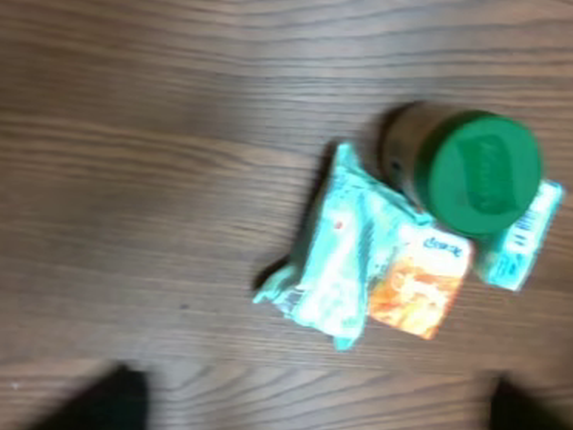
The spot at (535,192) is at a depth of 0.262 meters.
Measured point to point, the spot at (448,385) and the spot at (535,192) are 0.202 meters apart.
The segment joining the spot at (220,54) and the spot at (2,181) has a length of 0.152 meters.
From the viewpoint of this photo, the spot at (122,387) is 0.084 meters away.
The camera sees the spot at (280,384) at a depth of 0.377 meters.
